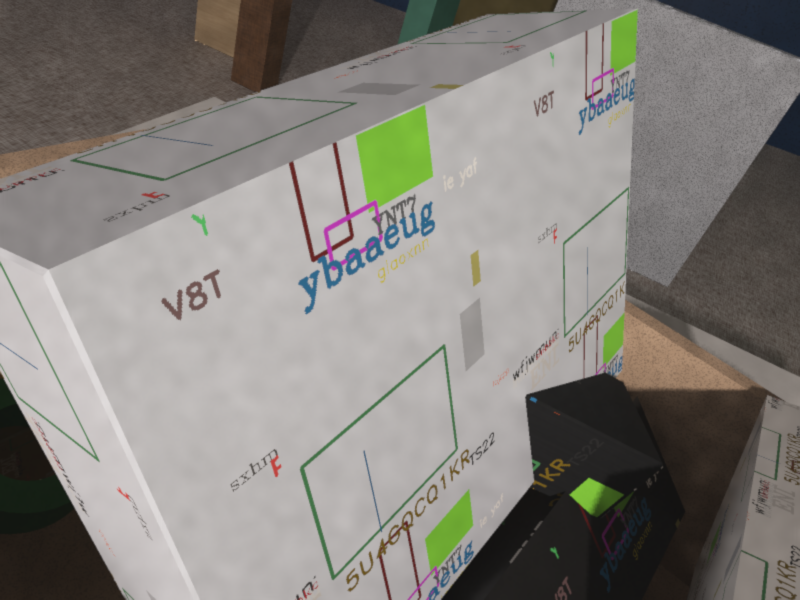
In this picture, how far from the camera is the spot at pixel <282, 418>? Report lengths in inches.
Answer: 5.1 inches
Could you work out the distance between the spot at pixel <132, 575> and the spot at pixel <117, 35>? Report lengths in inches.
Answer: 96.0 inches
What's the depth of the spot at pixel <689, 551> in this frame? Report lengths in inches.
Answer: 13.1 inches
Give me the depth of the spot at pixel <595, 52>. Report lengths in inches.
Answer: 7.7 inches
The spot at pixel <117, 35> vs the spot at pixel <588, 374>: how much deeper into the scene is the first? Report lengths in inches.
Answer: 76.7 inches
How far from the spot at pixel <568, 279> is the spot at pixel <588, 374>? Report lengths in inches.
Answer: 2.1 inches
